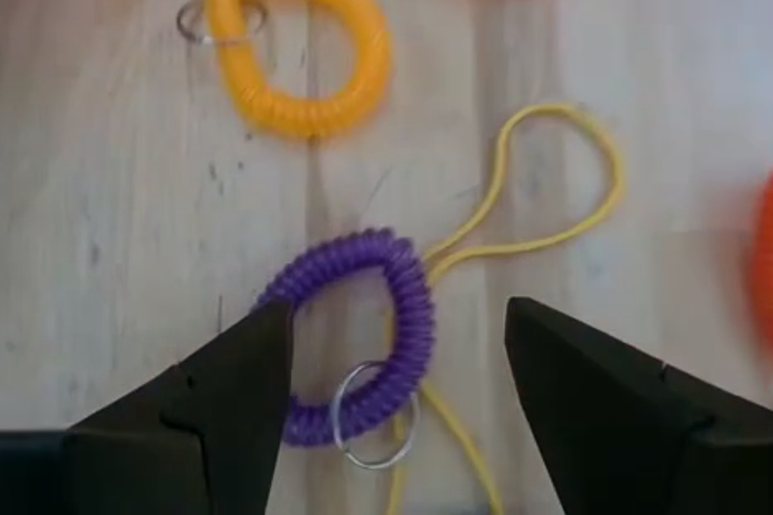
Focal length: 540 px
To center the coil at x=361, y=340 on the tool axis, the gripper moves 0.7 centimetres to the left and 2.6 centimetres down.
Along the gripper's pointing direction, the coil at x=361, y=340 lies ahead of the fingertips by 3.2 centimetres.
